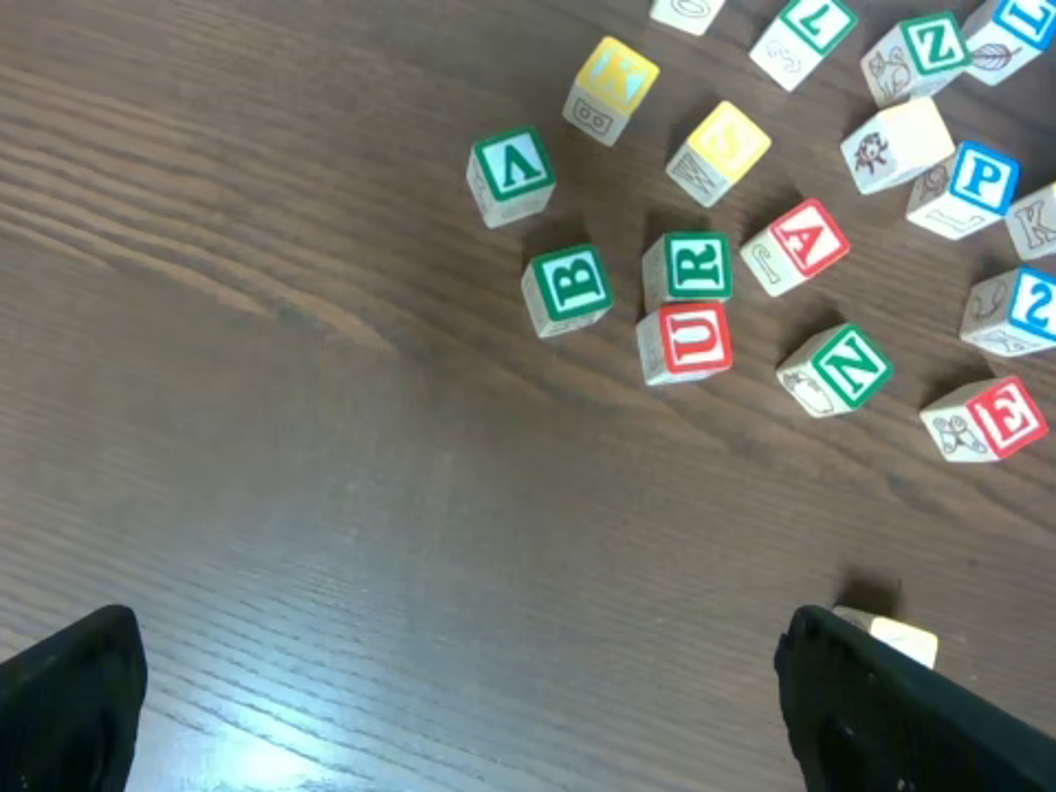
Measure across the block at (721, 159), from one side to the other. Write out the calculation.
Real span ≈ 3.0 cm
Edges: (693, 131), (740, 178)
Span in pixels = √((740 − 693)² + (178 − 131)²) = 66 px
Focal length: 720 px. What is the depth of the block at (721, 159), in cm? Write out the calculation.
Distance from the camera = focal length × real span / span in pixels = 720 × 3.0 / 66 = 32.7 cm
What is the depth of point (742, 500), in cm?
33.1
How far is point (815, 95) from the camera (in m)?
0.365
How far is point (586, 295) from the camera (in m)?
0.308
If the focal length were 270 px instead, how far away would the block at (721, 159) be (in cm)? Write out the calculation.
Distance from the camera = focal length × real span / span in pixels = 270 × 3.0 / 66 = 12.3 cm
